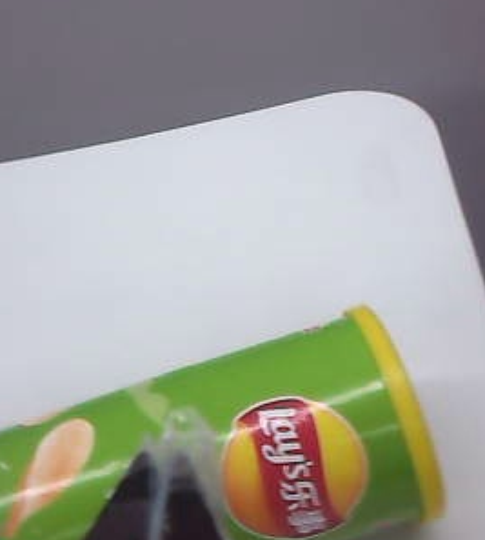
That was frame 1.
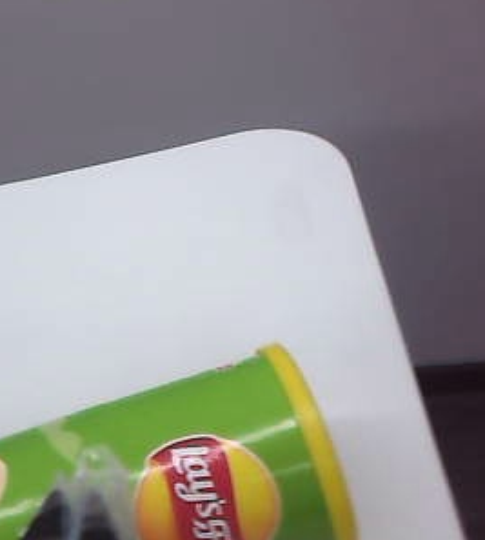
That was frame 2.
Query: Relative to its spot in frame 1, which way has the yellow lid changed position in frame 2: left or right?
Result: left
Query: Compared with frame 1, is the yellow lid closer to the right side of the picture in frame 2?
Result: no
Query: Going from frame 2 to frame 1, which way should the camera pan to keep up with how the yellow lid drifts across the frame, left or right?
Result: right
